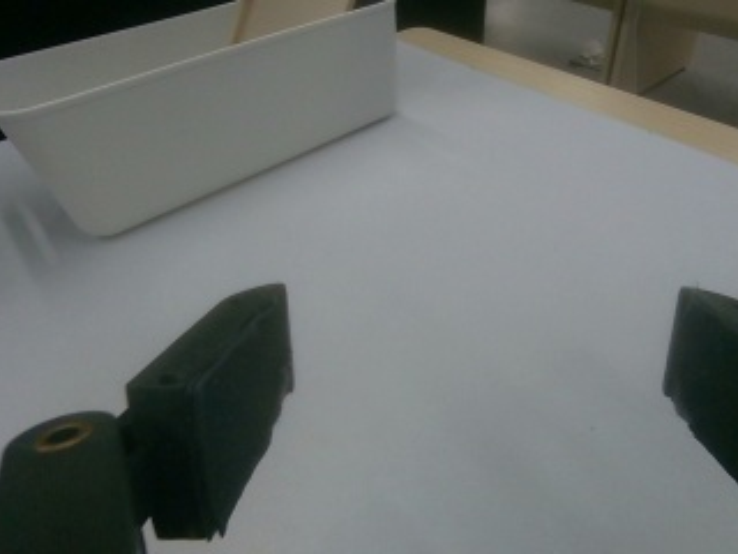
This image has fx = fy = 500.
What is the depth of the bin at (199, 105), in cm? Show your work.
True size ≈ 26.0 cm
Opposite edges: (22, 156), (396, 61)
Size in pixels = √((396 − 22)² + (156 − 61)²) = 386 px
Depth = focal length × true size / size in pixels = 500 × 26.0 / 386 = 33.7 cm
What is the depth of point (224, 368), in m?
0.070
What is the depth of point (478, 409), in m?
0.230
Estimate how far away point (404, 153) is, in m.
0.394
